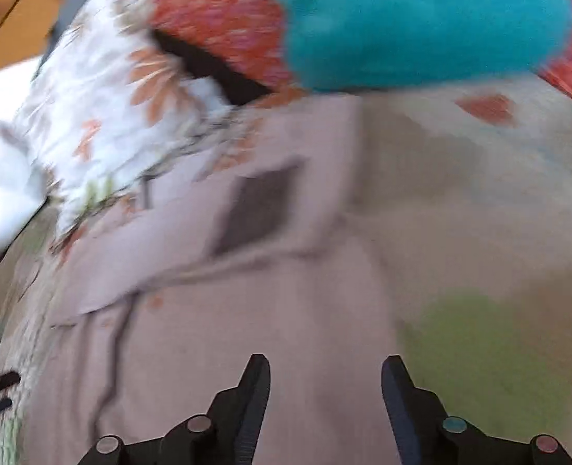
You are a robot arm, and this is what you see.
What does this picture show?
A black gripper is in front of a folded pinkish-beige cloth with dark stripes, with floral fabric and a bright teal item behind it.

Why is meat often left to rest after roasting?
Resting helps the meat keep more of its juices when it is cut.

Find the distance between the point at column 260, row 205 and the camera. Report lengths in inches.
10 inches

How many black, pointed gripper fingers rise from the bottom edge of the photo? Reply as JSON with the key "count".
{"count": 2}

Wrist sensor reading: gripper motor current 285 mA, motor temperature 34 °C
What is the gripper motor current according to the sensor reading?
285 mA

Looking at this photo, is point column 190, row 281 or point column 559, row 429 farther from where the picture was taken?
Point column 190, row 281

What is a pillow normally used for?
It supports the head while someone rests or sleeps.

